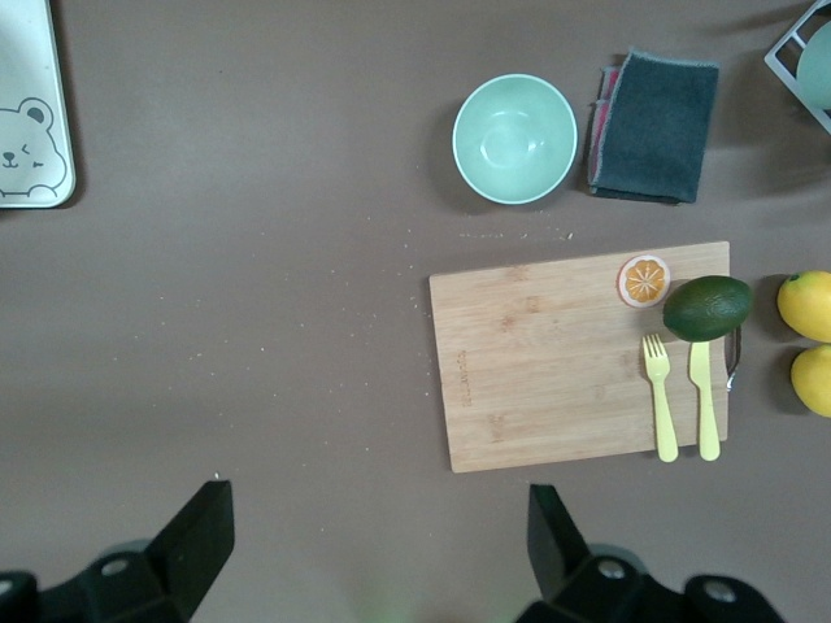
From this photo, how wide is the green bowl near (x=514, y=130) in centimetres? A rough figure will do. Format: JSON
Answer: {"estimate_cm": 12}
